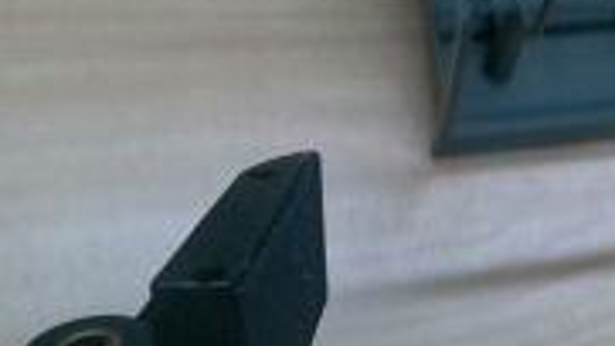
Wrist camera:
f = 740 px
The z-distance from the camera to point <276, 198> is 9.0cm.
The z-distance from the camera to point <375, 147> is 22.0cm.
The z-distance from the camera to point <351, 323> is 19.7cm.
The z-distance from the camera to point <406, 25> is 24.0cm.
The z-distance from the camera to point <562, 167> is 21.6cm.
